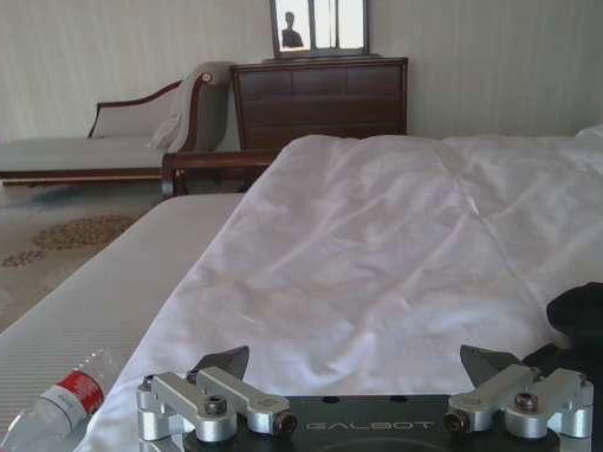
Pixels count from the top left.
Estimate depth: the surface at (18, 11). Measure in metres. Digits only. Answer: 3.60
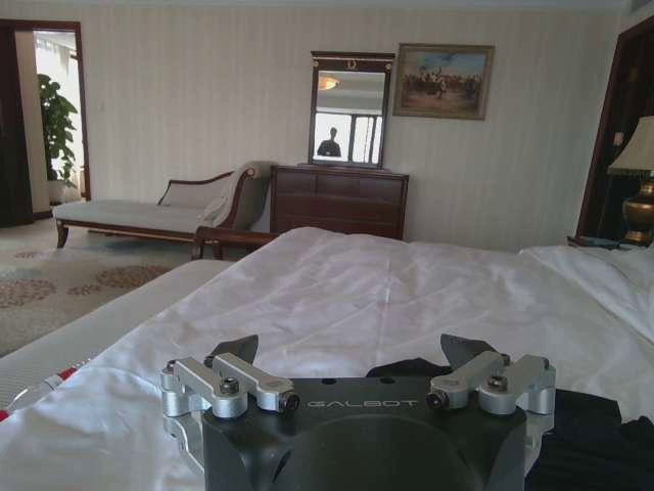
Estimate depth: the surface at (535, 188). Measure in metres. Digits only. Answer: 3.59
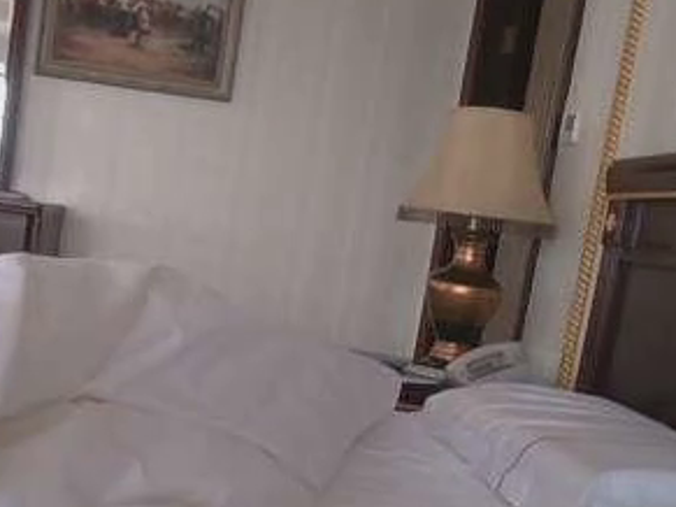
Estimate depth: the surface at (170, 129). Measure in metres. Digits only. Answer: 3.75
